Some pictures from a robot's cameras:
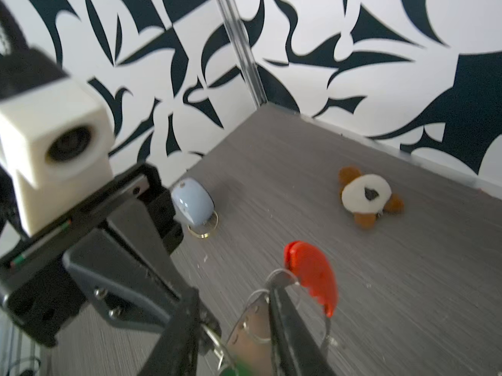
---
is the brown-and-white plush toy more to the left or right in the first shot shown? Right.
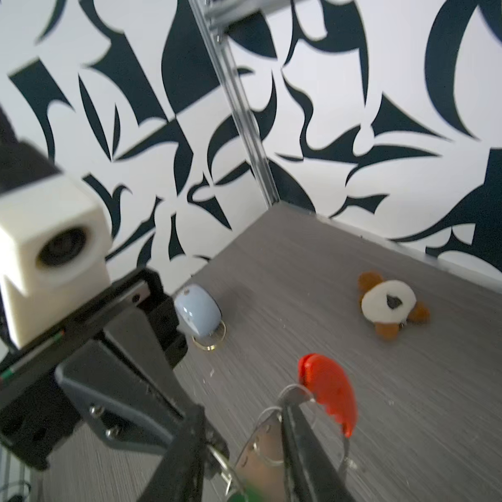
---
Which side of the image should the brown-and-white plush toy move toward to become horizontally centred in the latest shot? Left.
